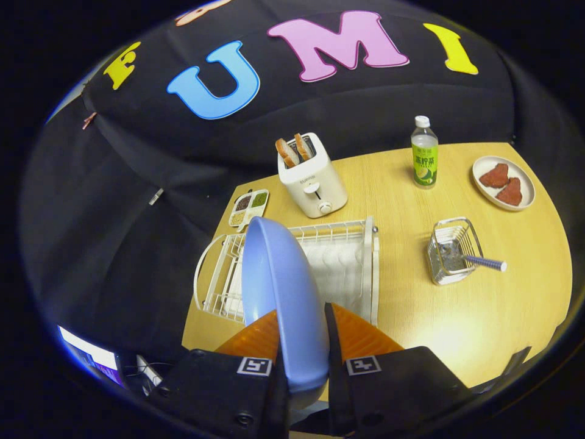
Q1. i need the depth for the wooden table at (464, 316)
[A] 15 centimeters
[B] 29 centimeters
[C] 41 centimeters
[D] 21 centimeters
A1. D

Q2. Quick check: how far is the white dish rack at (343, 256) from the wooden table at (464, 316)?
[A] 11 centimeters
[B] 30 centimeters
[C] 18 centimeters
A2. B

Q3. Does the point at (376, 214) fall at a range of less than 90 centimeters from the camera?
[A] No
[B] Yes
A3. B

Q4. Which has more distance from the camera: the white dish rack at (343, 256) or the point at (155, 299)?
[A] the point at (155, 299)
[B] the white dish rack at (343, 256)
A4. A

Q5. Say how much deeper the point at (263, 161) sits than the point at (334, 171).
[A] 23 centimeters
[B] 36 centimeters
A5. B

Q6. What's the depth to the point at (303, 137)?
[A] 89 centimeters
[B] 53 centimeters
A6. B

Q7. Depth of the point at (222, 340) from the viewer?
[A] 42 centimeters
[B] 79 centimeters
[C] 149 centimeters
A7. A

